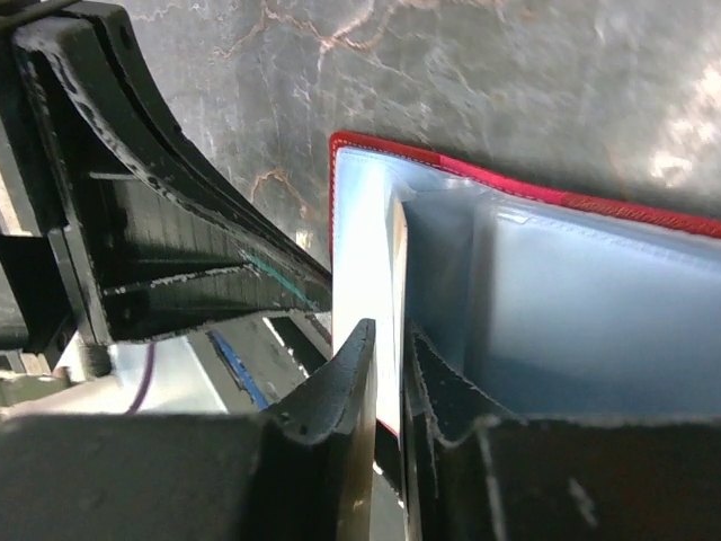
lens-to-point (98,99) distance = 5.1 inches
direct distance point (201,237)–point (490,408) = 4.7 inches
point (201,237) vs point (664,283) nearer = Point (664,283)
